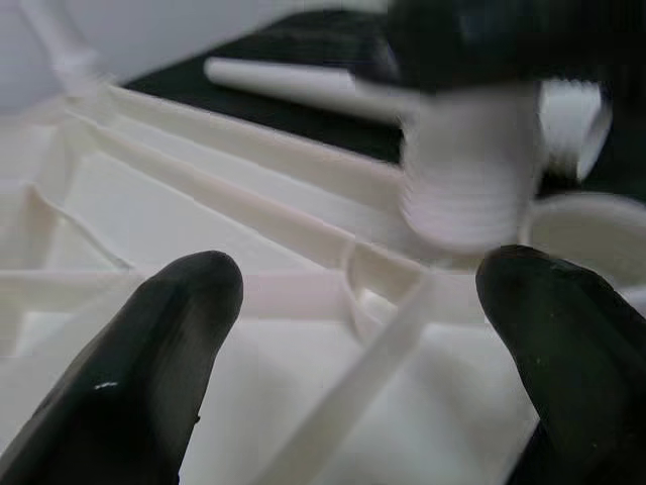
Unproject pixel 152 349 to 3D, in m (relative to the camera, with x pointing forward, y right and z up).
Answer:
(0.061, -0.026, -0.016)

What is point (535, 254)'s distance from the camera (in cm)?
8.8

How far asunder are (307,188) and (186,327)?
0.18m

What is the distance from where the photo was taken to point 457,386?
14.1cm

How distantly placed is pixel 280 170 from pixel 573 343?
209 millimetres

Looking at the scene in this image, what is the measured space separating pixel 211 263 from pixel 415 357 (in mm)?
94

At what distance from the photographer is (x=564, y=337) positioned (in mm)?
71

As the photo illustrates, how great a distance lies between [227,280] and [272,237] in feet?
0.39

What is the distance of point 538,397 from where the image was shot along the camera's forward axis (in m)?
0.08

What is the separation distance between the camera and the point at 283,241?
20.6 centimetres

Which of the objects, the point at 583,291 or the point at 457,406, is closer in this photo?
the point at 583,291

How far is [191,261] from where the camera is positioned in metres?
0.09

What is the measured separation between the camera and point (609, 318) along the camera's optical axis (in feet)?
0.21

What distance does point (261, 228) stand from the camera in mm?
214

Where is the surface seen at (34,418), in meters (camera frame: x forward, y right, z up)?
(0.057, -0.041, -0.025)

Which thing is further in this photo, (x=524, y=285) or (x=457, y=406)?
(x=457, y=406)

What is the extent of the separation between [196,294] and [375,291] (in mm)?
108

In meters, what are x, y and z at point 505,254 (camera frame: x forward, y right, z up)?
(0.094, 0.041, -0.003)

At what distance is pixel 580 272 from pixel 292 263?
13.5 cm

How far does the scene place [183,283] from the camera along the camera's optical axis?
0.07m
